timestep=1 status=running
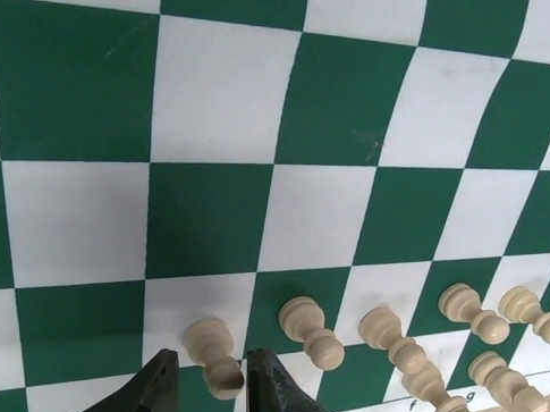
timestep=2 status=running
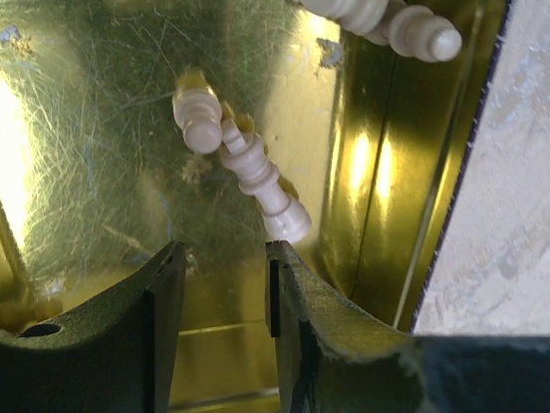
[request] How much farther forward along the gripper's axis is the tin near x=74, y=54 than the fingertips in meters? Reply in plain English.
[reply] 0.039 m.
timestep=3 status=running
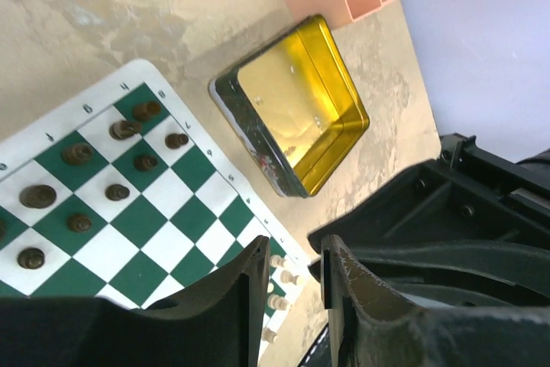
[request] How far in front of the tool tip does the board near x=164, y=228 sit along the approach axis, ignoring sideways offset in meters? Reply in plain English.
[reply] The board near x=164, y=228 is 0.104 m ahead.
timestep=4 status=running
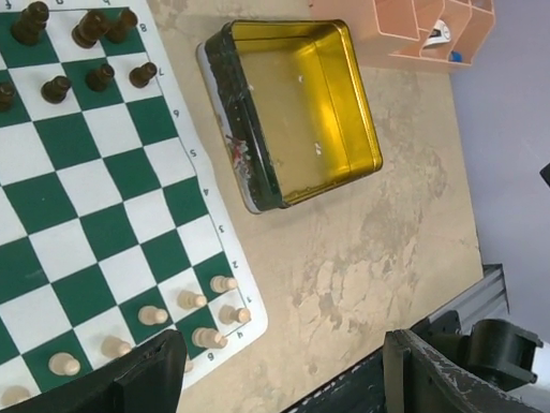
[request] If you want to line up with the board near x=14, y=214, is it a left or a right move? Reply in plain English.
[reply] That's left.
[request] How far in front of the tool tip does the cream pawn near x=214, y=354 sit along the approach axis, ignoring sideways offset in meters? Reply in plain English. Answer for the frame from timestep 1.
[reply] Close to 0.007 m.
